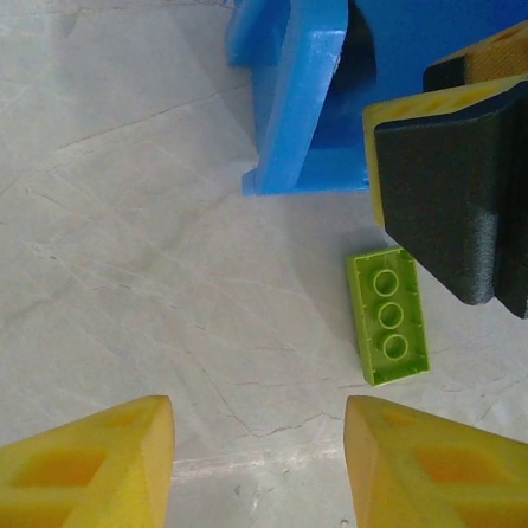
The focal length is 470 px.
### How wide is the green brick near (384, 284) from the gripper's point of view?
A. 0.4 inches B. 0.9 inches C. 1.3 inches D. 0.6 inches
C.

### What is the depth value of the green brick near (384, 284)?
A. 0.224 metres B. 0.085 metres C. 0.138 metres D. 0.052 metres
A.

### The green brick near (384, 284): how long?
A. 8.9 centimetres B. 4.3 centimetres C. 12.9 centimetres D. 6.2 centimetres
D.

